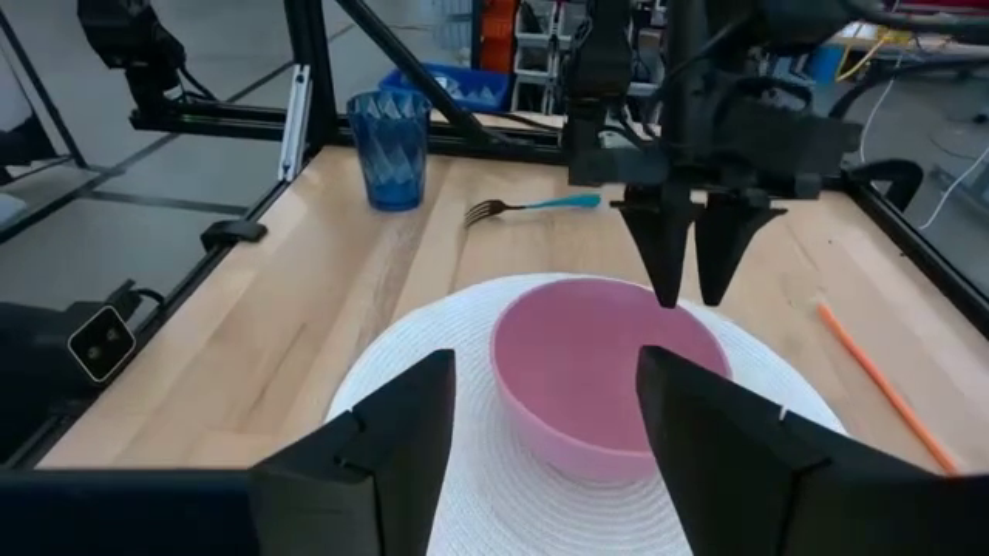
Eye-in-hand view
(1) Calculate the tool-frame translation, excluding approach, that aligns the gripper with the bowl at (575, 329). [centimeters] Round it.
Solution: 4 to the right; 10 down
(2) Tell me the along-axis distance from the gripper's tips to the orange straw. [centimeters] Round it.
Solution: 19
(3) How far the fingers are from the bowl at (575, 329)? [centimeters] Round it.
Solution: 25
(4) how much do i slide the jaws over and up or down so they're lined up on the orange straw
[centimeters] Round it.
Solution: 30 to the right; 18 down
